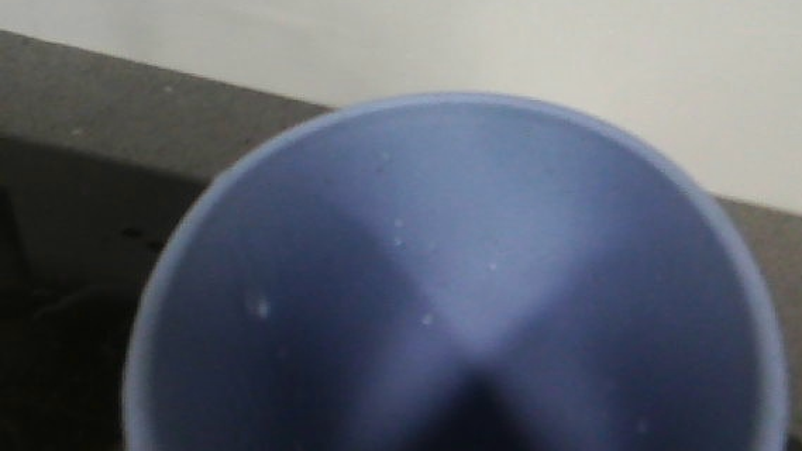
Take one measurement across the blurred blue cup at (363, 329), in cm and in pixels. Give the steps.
Real size: about 8.2 cm
Edges: (133, 329), (780, 329)
Size in the image = 780 - 133 = 647 px
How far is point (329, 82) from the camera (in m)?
0.43
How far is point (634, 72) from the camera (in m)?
0.41
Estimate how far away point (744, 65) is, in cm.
39.9
